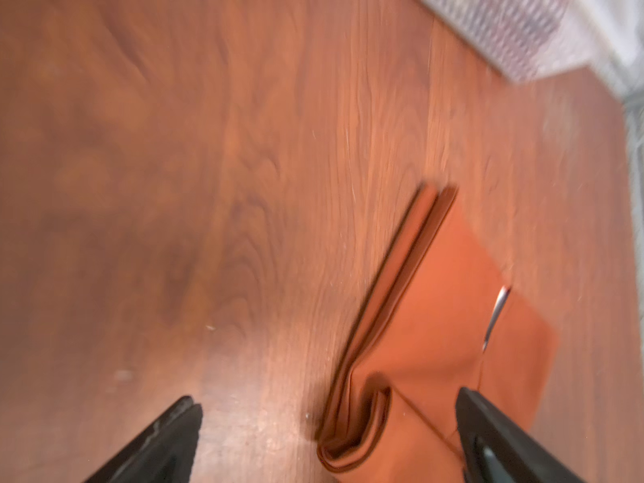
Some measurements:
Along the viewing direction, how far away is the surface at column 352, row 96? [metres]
0.231

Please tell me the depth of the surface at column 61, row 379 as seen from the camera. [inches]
5.2

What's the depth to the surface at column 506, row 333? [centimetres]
29.0

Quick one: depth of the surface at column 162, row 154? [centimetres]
16.3

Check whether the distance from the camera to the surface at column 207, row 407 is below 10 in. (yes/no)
Yes.

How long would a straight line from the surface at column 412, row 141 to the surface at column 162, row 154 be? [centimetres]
20.8

